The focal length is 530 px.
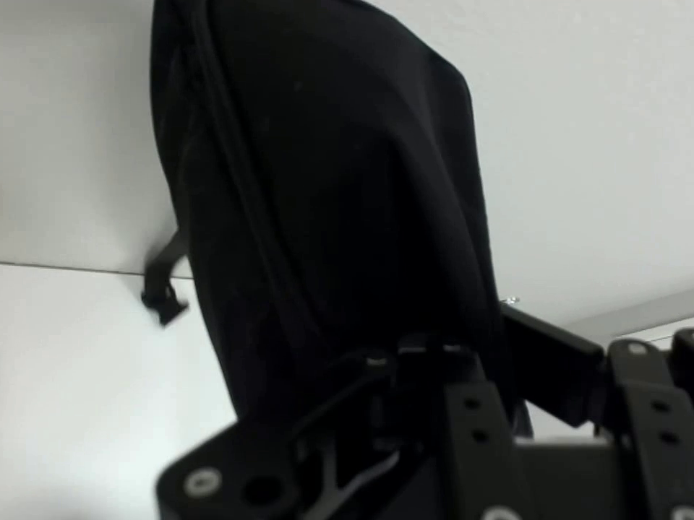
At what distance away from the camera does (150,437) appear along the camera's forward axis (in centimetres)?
66.9

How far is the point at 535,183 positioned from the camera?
0.664m

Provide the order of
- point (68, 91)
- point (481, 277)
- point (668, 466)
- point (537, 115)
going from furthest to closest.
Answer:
1. point (537, 115)
2. point (68, 91)
3. point (481, 277)
4. point (668, 466)

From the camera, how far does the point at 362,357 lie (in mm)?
119

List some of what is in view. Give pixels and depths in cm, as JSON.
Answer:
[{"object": "bag", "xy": [340, 166], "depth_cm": 13.8}]

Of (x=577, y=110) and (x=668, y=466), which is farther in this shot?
(x=577, y=110)

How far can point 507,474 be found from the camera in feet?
0.251

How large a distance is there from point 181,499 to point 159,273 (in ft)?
2.218

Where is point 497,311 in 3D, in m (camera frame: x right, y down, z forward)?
(0.040, 0.014, 0.141)

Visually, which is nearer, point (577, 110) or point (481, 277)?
point (481, 277)

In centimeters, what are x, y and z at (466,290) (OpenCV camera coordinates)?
(3.1, 0.8, 13.7)

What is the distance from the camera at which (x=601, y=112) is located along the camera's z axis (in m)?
0.550

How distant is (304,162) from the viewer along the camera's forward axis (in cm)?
14.1

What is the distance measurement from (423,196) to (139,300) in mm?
663

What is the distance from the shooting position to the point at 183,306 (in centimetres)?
75.0

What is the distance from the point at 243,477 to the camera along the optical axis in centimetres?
8.6

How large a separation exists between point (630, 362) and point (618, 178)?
2.117 ft

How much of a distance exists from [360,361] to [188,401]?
2.174 ft
